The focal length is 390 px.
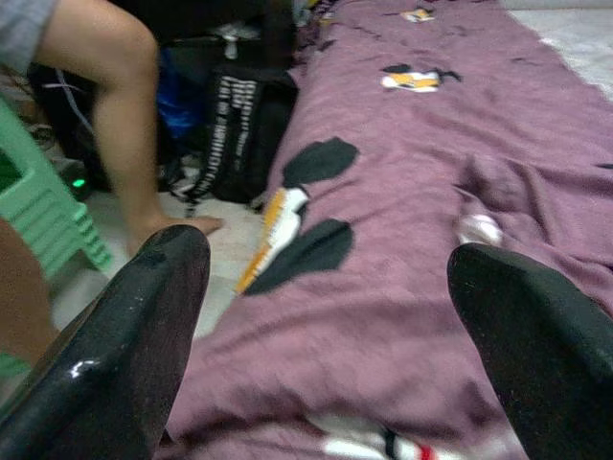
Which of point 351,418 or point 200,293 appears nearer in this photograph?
point 200,293

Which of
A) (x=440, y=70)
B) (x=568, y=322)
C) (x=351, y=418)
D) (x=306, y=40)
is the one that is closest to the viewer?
(x=568, y=322)

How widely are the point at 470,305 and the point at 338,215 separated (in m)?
0.247

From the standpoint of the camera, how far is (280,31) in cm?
106.9

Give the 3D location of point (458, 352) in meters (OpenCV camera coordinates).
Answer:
(0.074, 0.061, 0.189)

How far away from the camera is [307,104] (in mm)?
591

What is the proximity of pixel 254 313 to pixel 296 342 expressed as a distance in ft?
0.178

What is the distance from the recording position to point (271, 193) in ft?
1.572

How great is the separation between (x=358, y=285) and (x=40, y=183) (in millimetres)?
747

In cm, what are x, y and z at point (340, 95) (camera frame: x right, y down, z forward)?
(4.9, -20.0, 58.4)

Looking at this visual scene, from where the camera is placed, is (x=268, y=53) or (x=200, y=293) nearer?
(x=200, y=293)

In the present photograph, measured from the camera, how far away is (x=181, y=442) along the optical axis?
21.2 centimetres

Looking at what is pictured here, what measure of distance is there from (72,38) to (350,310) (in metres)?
0.698

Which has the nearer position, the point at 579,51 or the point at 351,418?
the point at 351,418

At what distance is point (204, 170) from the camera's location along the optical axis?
3.419ft

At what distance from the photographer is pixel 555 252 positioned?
0.231m

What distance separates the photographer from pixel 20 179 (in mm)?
707

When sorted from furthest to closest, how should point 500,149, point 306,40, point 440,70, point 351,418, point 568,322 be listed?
point 306,40 → point 440,70 → point 500,149 → point 351,418 → point 568,322

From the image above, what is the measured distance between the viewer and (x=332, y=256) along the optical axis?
0.294 m

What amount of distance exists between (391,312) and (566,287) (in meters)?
0.156

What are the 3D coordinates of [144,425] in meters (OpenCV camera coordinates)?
(-0.028, 0.033, 0.065)

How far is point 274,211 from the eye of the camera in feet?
1.367
